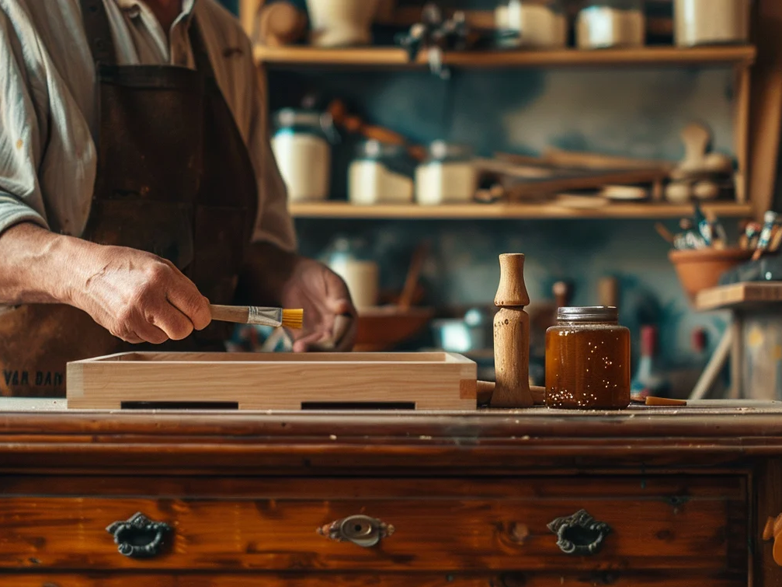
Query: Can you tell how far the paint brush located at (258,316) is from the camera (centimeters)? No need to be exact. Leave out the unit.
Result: 124
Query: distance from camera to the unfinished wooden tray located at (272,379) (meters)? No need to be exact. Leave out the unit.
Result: 1.11
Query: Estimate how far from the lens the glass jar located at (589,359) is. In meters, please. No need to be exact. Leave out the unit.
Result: 1.14
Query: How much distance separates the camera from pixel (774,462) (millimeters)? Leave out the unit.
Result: 1081
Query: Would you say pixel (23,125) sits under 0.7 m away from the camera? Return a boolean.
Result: false
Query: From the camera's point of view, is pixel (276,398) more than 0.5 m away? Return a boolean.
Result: true
